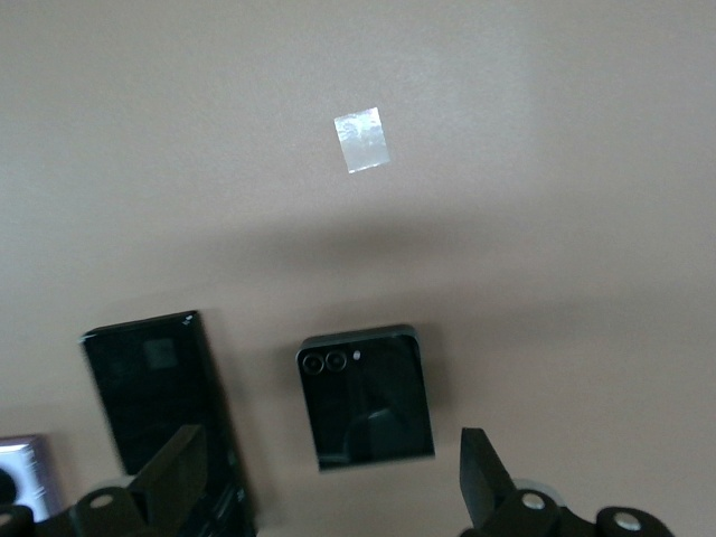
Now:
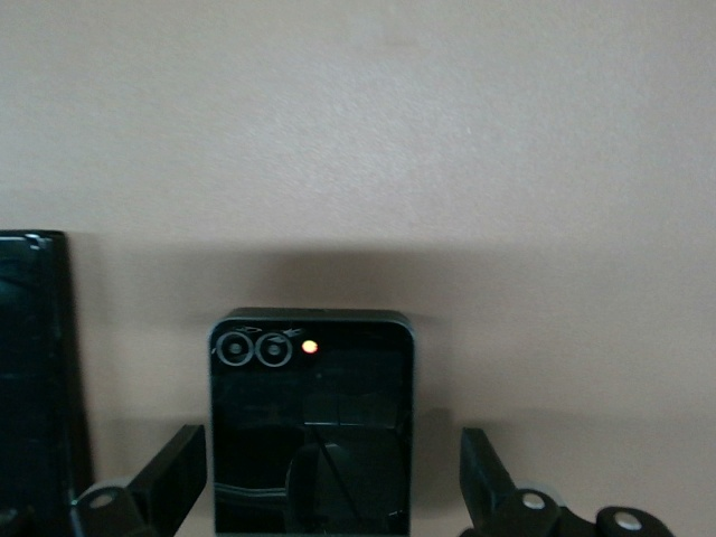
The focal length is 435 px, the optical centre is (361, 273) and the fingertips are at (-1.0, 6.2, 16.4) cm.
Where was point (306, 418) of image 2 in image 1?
[361, 399]
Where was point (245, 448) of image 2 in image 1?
[331, 416]
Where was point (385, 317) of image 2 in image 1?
[399, 328]
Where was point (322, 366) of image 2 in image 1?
[365, 367]
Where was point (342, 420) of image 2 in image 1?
[382, 397]
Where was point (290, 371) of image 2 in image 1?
[347, 373]
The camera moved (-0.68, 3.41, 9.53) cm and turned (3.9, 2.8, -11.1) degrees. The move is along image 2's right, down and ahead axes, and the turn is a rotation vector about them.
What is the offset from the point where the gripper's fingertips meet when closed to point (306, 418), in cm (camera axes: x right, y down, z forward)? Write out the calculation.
Match in image 1: (361, 399)
Lens distortion: small
With the camera's turn undone = (361, 399) rotated by (-3.9, -2.8, 11.1) degrees = (312, 427)
Disparity in y = 427 - 418 = 9 px, too small to triangulate
Depth by eye ≈ 14.6 cm
Right of the camera = (x - centre x) × depth / focal length = (306 - 361) × 14.6 / 435 = -1.8 cm
Down from the camera = (y - centre y) × depth / focal length = (418 - 273) × 14.6 / 435 = 4.9 cm
From the fingertips = (right, down, depth) - fingertips = (-1.8, 4.9, 14.6) - (-1.0, 6.2, 16.4) = (-0.8, -1.3, -1.8) cm
Between the fingers? maybe
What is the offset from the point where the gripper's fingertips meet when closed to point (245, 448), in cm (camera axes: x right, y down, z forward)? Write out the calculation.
Match in image 1: (331, 416)
Lens distortion: small
With the camera's turn undone = (331, 416) rotated by (-3.9, -2.8, 11.1) degrees = (278, 440)
Disparity in x = 278 - 245 = 33 px
Pixels from centre = 278 - 361 = -83 px
Depth = (focal length × move right - pixels from centre × move ahead) / disparity = (435 × (-0.68) - (-83) × 9.53) / 33 = (-295.8 - (-790.99)) / 33 = 495.19 / 33 = 15.0 cm
Right of the camera = (x - centre x) × depth / focal length = (245 - 361) × 15.0 / 435 = -4.0 cm
Down from the camera = (y - centre y) × depth / focal length = (448 - 273) × 15.0 / 435 = 6.0 cm
From the fingertips = (right, down, depth) - fingertips = (-4.0, 6.0, 15.0) - (-1.0, 6.2, 16.4) = (-3.0, -0.2, -1.4) cm
Between the fingers? maybe
